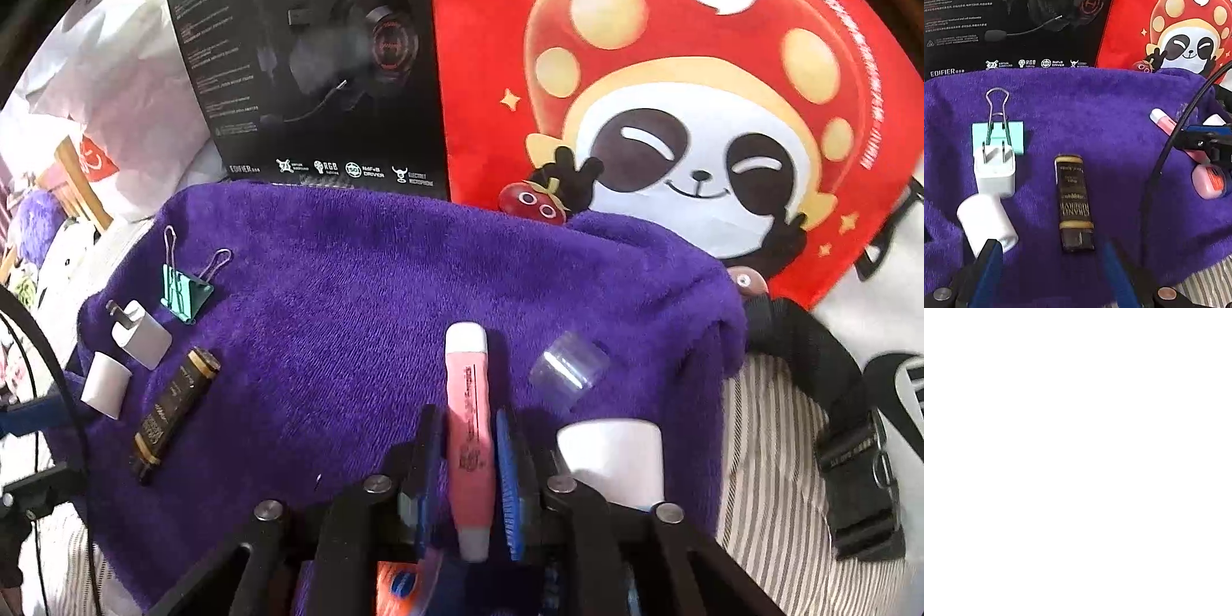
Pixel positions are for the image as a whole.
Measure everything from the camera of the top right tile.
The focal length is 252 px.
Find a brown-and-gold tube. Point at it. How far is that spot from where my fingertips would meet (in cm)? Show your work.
Where the fingertips would meet: at (1053, 246), depth ≈ 13.1 cm
Brown-and-gold tube: at (1075, 208), depth ≈ 16.9 cm
Forward = object depth − fingertip depth = 16.9 − 13.1 = 3.8 cm
Right of the fingertips ≈ 1.5 cm
Down from the fingertips ≈ -1.6 cm
Distance = √(forward² + right² + down²) = √(3.8² + 1.5² + (-1.6)²) = 4.4 cm
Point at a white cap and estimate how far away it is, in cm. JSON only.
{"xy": [987, 221], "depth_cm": 13.9}
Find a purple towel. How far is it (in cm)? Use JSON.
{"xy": [1091, 110], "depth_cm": 24.9}
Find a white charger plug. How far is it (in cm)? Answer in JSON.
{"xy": [995, 174], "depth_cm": 15.6}
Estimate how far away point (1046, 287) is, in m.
0.145
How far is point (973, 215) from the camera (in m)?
0.140
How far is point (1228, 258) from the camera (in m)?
0.176
